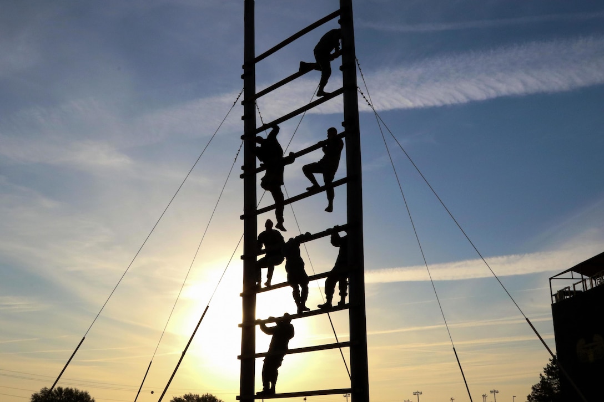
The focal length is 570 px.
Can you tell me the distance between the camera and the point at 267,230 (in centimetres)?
1043

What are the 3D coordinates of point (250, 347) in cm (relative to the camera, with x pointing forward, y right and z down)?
(1010, -93, 262)

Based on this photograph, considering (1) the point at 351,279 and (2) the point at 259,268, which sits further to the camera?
(2) the point at 259,268

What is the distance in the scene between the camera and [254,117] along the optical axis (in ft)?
36.9

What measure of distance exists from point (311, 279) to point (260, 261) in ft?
4.74

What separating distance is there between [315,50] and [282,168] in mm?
2205

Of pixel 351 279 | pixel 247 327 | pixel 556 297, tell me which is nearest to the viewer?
pixel 351 279

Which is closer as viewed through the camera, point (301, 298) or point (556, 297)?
point (301, 298)

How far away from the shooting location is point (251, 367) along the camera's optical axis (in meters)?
10.1

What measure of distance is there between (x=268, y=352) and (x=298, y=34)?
5713 millimetres

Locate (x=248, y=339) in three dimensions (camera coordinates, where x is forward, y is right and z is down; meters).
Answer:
(10.12, -0.96, 2.48)

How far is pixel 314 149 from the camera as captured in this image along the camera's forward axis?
31.2 ft

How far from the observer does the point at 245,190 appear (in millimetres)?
10898

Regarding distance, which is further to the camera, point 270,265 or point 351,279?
point 270,265

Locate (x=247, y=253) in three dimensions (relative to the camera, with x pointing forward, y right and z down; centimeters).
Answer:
(1052, -101, 98)

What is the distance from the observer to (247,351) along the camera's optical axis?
397 inches

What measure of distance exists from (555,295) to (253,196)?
19.9 meters

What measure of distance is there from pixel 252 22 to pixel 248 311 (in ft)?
19.8

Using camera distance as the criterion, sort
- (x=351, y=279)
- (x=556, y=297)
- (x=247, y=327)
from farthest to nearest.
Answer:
(x=556, y=297), (x=247, y=327), (x=351, y=279)

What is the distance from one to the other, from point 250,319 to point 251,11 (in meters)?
6.44

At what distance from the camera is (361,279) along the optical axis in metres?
8.56

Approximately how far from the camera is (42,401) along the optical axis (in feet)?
36.6

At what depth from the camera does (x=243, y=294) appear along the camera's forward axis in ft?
34.0
